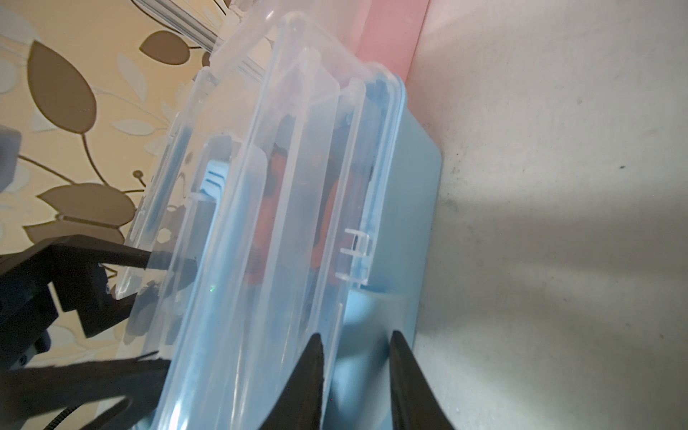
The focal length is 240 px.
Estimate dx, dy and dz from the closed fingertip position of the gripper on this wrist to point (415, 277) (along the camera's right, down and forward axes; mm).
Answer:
(42, -13, 54)

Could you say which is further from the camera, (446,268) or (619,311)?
(446,268)

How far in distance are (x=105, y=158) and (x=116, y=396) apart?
2.065 ft

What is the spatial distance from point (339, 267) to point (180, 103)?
73.1 centimetres

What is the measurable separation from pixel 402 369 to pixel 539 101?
5.97 inches

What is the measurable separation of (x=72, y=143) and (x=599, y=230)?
801mm

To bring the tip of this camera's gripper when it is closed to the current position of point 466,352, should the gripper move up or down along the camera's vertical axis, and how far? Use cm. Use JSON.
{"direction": "down", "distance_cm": 2.1}

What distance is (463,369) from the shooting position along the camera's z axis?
5.16 inches

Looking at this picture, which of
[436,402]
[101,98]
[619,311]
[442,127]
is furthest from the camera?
[101,98]

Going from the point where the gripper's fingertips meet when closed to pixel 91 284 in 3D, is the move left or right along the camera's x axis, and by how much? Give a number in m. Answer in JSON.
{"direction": "left", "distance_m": 0.190}

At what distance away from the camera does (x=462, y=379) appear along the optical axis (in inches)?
5.12

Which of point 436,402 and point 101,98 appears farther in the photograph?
point 101,98

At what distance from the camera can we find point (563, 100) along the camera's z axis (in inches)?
5.09

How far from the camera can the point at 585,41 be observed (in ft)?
0.42

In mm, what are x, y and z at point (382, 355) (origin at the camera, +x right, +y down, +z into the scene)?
(15, 54, 98)

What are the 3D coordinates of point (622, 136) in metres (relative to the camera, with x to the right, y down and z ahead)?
(0.126, -0.032, 0.110)

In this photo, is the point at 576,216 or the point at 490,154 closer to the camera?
the point at 576,216

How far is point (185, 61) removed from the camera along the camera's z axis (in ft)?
2.06

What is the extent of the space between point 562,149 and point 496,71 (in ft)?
0.22

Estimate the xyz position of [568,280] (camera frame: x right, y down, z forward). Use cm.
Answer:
(10.3, 3.0, 11.2)

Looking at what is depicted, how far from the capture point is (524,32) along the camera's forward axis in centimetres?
15.3

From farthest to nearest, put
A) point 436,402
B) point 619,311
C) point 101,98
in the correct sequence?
1. point 101,98
2. point 619,311
3. point 436,402

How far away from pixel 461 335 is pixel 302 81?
0.15 meters

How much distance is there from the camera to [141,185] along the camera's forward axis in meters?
0.58

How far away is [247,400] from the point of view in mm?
96

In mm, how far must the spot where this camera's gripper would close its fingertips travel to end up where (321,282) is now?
26

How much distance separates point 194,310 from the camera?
9.4 cm
